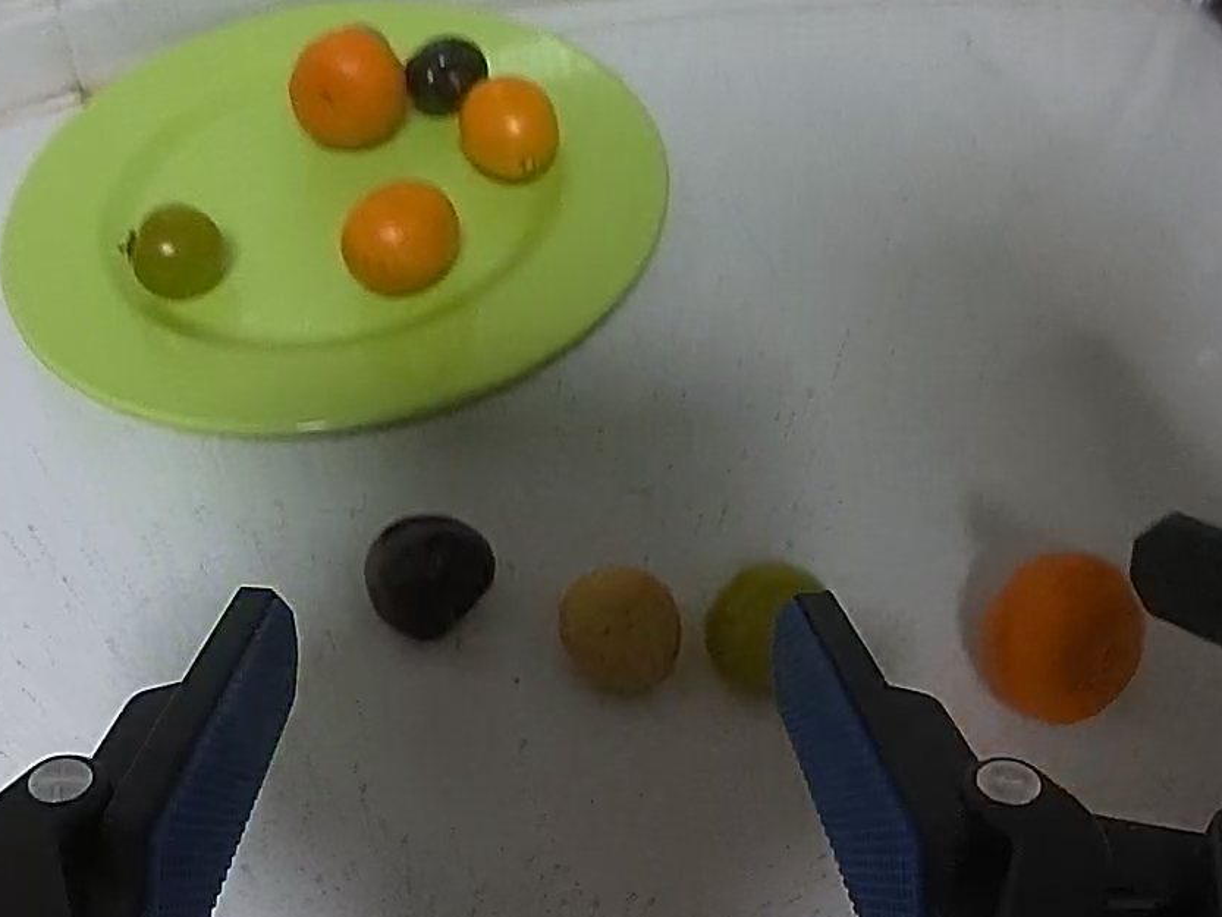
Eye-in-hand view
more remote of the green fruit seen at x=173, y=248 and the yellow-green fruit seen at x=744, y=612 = The green fruit.
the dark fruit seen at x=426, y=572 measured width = 0.027m.
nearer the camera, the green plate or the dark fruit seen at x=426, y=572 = The dark fruit.
